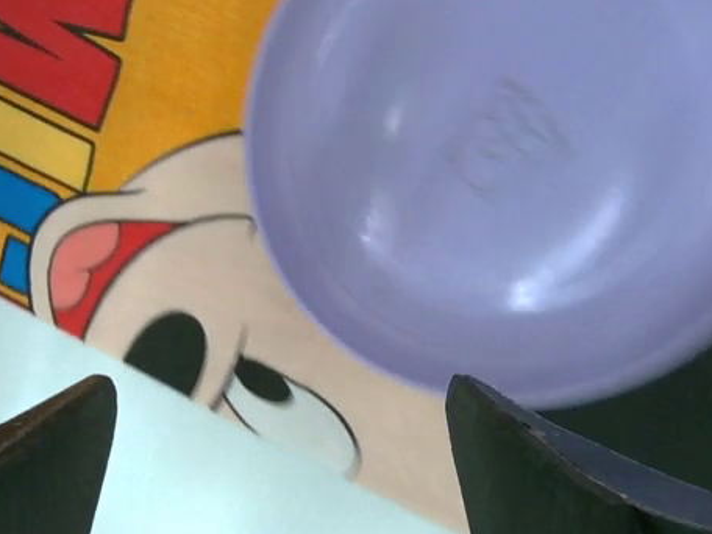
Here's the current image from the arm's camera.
Input: Are the gripper and the plate seen at [530, 142] aligned to within 2 in?
Output: no
Input: What advance is still needed to bring the fingertips level with the plate seen at [530, 142], in inches? Leave out the unit.
Output: 5
